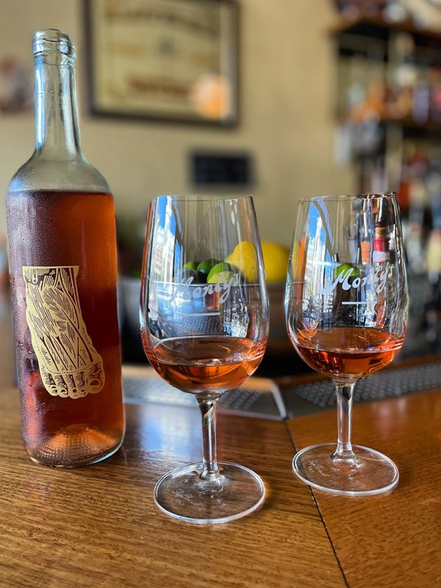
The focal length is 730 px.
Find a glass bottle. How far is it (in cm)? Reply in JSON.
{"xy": [62, 279], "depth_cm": 46.4}
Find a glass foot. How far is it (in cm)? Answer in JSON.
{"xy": [209, 494], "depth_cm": 44.4}
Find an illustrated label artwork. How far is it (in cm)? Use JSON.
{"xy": [61, 333], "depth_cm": 46.5}
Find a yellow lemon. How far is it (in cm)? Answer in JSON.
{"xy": [275, 262], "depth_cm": 84.7}
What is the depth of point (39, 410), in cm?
47.5
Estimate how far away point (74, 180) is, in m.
0.47
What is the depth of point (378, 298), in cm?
46.5
